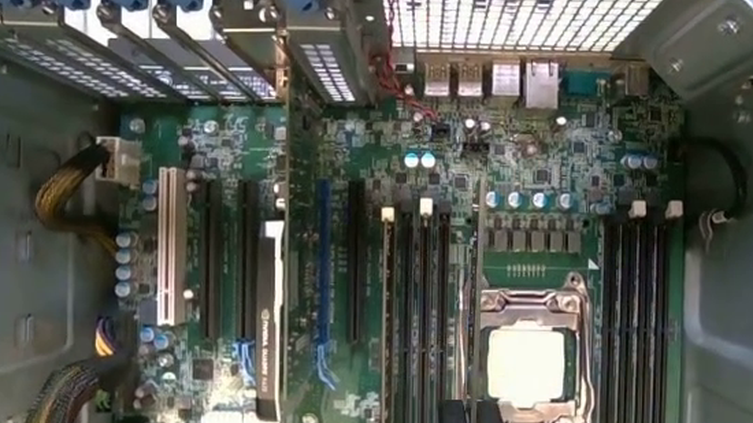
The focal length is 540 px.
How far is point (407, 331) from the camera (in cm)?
30.3
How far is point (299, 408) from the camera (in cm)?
30.6
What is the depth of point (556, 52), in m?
0.27
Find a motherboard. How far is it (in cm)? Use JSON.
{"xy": [336, 270], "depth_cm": 30.5}
